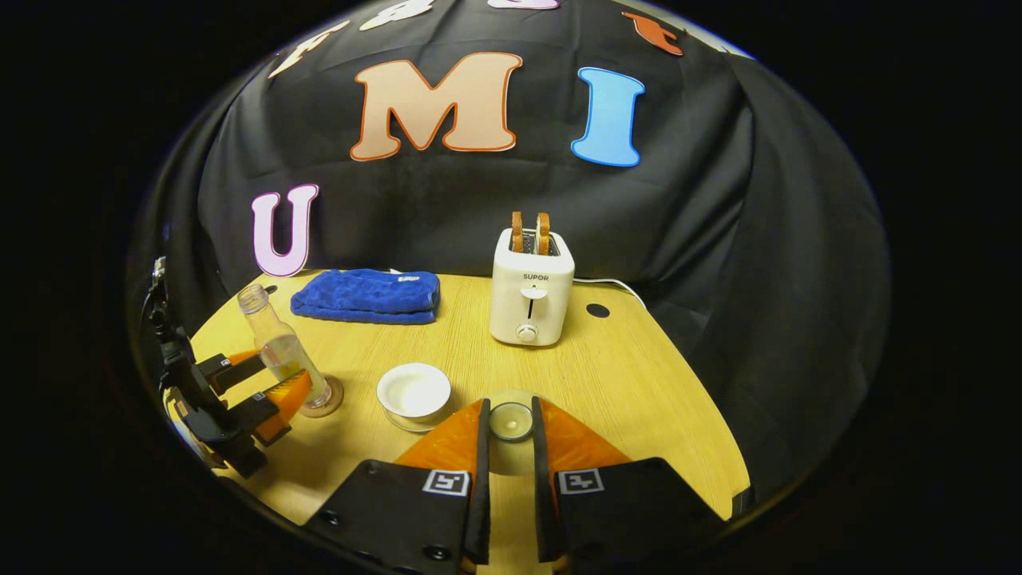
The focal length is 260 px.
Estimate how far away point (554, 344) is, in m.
0.45
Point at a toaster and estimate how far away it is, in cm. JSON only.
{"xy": [533, 276], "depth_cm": 36.1}
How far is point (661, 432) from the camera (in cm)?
26.4
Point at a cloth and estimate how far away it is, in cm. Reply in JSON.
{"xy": [367, 296], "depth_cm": 47.4}
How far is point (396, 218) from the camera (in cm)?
56.9
